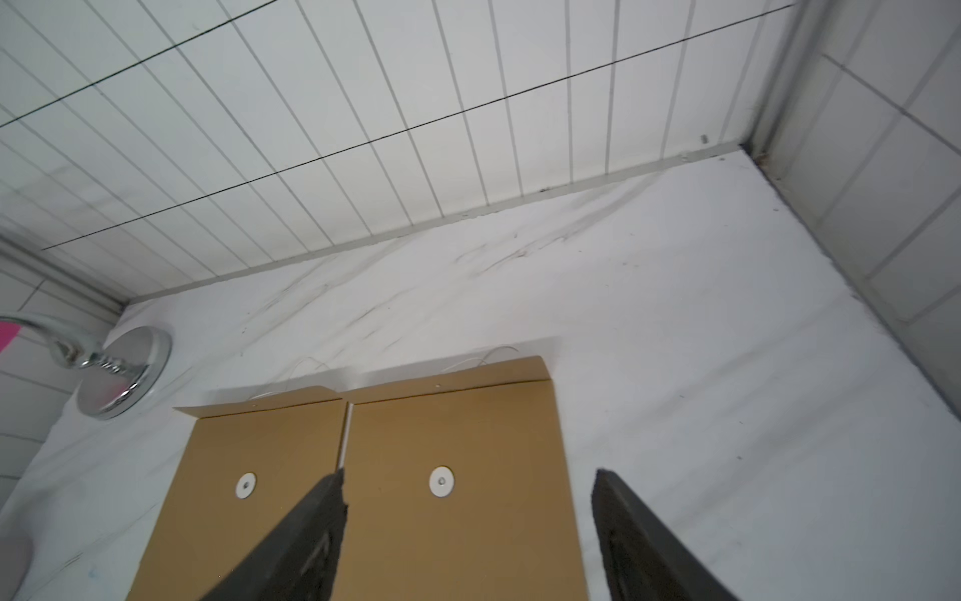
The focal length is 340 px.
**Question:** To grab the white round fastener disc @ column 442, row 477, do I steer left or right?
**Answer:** Looks like left.

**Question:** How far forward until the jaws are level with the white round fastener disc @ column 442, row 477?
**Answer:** The white round fastener disc @ column 442, row 477: 0.169m.

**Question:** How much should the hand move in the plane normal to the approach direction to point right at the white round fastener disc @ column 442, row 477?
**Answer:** The gripper should go 0.028m to the left and 0.215m down.

